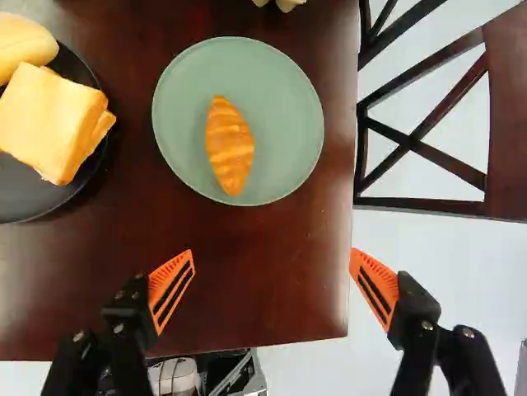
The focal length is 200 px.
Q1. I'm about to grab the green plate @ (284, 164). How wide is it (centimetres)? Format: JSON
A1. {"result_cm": 25.6}

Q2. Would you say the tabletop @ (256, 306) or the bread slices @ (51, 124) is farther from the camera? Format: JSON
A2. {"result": "tabletop"}

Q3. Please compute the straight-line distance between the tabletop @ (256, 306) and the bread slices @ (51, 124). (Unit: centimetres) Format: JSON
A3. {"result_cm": 34.9}

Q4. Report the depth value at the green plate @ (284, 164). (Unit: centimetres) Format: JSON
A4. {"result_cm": 31.6}

